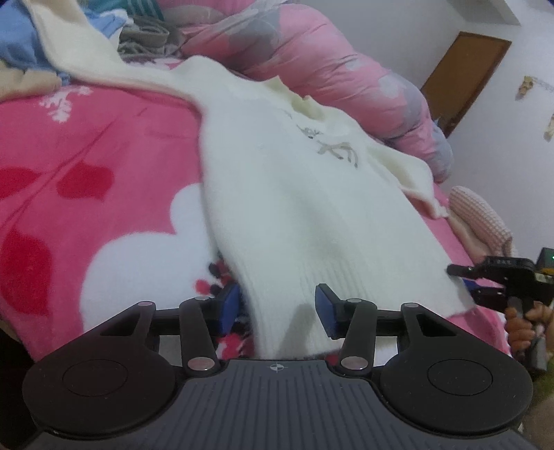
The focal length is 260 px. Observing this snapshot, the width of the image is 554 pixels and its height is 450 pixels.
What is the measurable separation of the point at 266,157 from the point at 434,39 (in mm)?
2993

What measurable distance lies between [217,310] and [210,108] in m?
0.278

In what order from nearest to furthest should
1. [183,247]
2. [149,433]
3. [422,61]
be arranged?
[149,433] → [183,247] → [422,61]

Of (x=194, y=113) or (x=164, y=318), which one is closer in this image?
(x=164, y=318)

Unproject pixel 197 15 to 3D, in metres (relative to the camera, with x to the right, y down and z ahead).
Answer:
(-0.197, -0.515, 0.451)

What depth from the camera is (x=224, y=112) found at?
0.305 meters

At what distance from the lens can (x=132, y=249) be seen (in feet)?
0.440

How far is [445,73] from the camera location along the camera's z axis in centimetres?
186.2

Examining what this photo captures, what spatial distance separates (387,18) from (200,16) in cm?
237.9

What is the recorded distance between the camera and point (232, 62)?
560 millimetres

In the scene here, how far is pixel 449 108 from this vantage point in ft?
5.728

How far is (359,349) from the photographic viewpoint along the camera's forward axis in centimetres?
6.7

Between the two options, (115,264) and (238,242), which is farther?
(238,242)

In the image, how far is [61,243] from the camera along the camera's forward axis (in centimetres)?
11.3

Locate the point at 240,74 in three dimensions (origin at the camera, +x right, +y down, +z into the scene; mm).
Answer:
(-98, -400, 593)

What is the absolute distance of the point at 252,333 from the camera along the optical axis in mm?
127

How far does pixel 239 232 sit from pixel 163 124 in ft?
0.553
